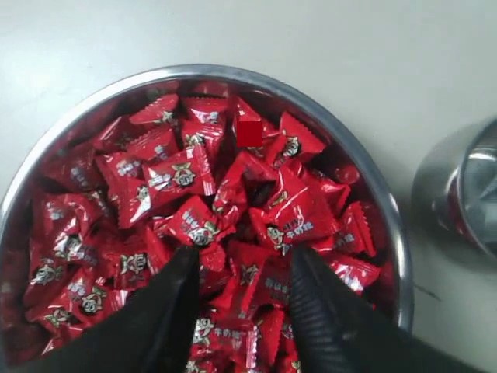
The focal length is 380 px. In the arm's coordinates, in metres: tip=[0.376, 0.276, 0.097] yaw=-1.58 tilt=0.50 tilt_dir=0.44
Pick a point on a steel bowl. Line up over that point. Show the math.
Steel bowl: at (125, 96)
Going straight down, the gripper lands at: (279, 245)
Gap right in the picture ≈ -0.093 m
Gap up in the picture ≈ 0.083 m
Picture right, in the arm's axes = (cos(yaw), sin(yaw)) = (cos(-1.58), sin(-1.58)) = (-0.009, -1.000)
Picture up, in the arm's axes = (-sin(yaw), cos(yaw)) = (1.000, -0.009)
Move = gap right × picture right + gap up × picture up = -0.093 × (-0.009, -1.000) + 0.083 × (1.000, -0.009) = (0.084, 0.092) m
Goal = tip + move = (0.376, 0.276) + (0.084, 0.092) = (0.460, 0.368) m
Distance to move = √(0.084² + 0.092²) = 0.125 m
Lined up before the move (within 0.02 m)? 0.125 ≥ 0.02, so no
